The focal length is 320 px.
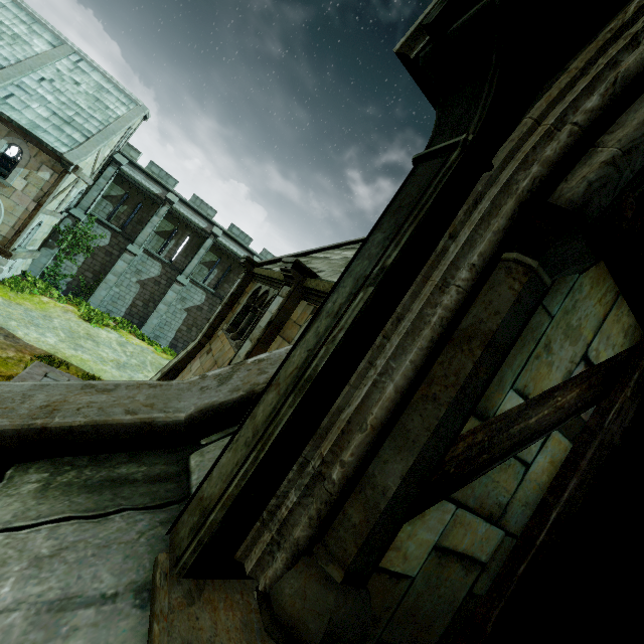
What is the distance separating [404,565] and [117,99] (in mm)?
27214

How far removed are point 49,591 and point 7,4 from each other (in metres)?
29.5

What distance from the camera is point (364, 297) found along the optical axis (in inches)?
45.1

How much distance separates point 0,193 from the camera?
1631cm

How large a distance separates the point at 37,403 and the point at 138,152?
29.9 meters

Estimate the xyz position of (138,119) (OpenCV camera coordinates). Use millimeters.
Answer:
(-11789, -13017, 20672)

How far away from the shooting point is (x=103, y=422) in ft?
5.34

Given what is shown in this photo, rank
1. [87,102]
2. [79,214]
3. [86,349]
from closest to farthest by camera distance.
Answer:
[86,349], [87,102], [79,214]

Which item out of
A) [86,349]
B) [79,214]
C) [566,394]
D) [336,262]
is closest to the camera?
[566,394]

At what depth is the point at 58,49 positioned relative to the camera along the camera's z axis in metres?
18.6

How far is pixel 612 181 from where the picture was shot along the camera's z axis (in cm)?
112

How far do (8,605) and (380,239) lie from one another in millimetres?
1674

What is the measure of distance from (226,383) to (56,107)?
78.5 ft

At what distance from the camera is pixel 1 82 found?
15984 millimetres

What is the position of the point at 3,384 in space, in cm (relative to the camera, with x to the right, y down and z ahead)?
(-182, 36, 184)

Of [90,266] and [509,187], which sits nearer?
[509,187]

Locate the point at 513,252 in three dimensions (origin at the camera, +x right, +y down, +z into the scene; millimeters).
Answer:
(684, -249, 1148)

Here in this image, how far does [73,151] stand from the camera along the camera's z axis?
17.1 metres

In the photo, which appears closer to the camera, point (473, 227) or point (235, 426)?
point (473, 227)

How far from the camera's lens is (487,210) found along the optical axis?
120cm

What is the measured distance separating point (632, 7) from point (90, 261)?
27015 millimetres

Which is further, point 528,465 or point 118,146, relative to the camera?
point 118,146

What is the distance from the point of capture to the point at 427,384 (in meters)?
1.12
